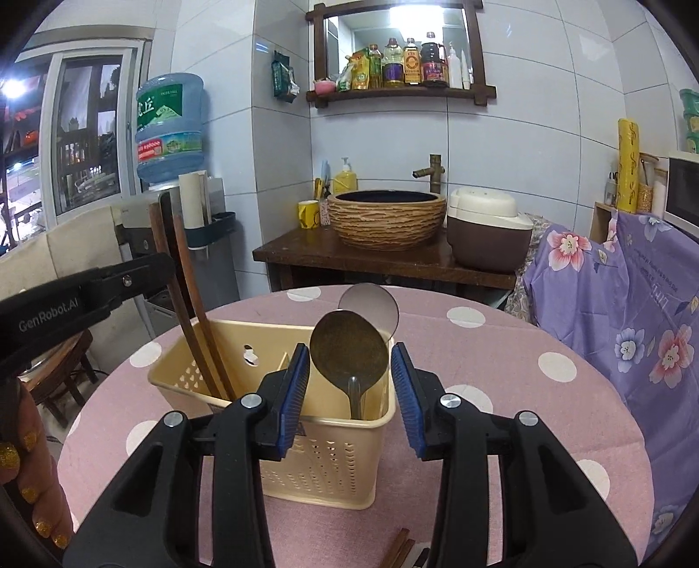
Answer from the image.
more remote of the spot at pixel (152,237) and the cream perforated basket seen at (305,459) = spot at pixel (152,237)
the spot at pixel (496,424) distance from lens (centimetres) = 6.7
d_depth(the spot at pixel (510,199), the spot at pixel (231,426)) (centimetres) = 46.8
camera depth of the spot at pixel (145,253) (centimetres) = 73.6
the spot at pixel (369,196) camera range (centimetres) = 96.4
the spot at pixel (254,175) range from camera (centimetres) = 79.5
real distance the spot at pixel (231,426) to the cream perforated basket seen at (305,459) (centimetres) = 9.0
